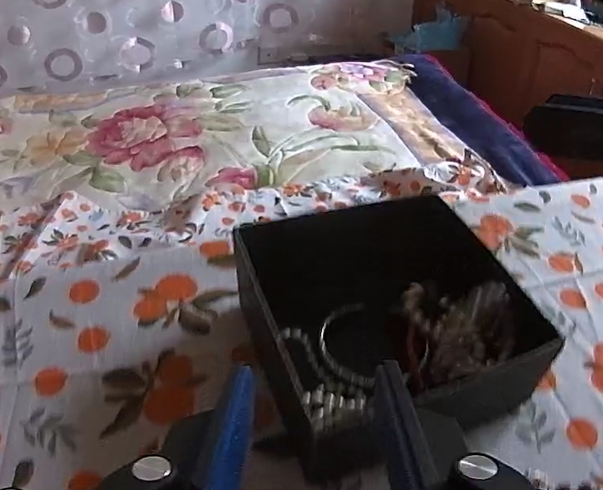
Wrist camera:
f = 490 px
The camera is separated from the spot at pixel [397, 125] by 111.7cm.
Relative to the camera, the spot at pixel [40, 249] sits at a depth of 70.5cm.
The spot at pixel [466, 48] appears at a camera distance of 182.3cm.
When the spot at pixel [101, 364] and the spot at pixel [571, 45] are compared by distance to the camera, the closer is the spot at pixel [101, 364].
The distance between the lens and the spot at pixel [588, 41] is 127.8cm.
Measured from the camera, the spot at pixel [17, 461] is 20.3cm away.
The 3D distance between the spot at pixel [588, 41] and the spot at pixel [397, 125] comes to 80.3cm.
